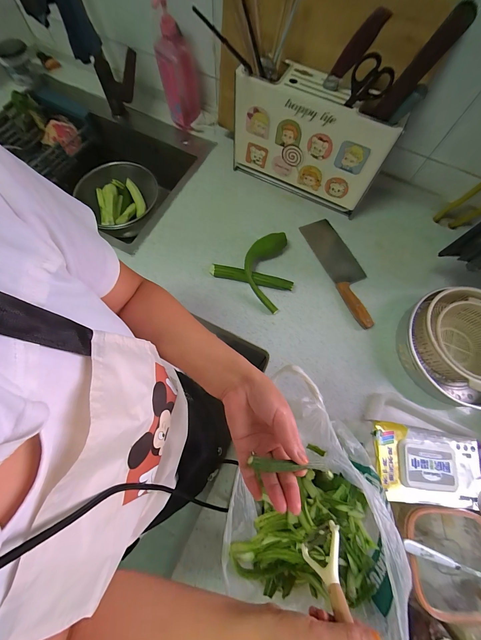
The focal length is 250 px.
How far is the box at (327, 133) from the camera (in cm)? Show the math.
Edges: (236, 70), (398, 138)
Actual size ≈ 42.4 cm
Size in pixels = √((398 − 236)² + (138 − 70)²) = 176 px
Distance = focal length × actual size ÷ size in pixels = 250 × 42.4 ÷ 176 = 60.2 cm
